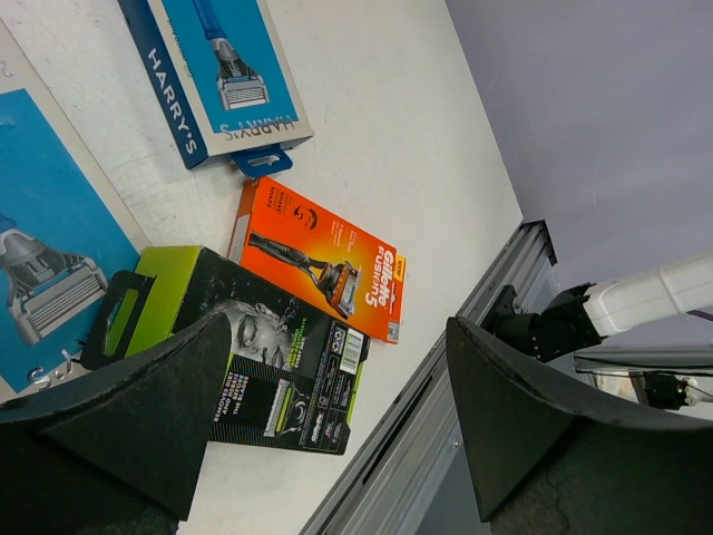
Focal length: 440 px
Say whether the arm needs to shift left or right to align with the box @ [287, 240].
Left.
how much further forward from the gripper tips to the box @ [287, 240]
Approx. 17 cm.
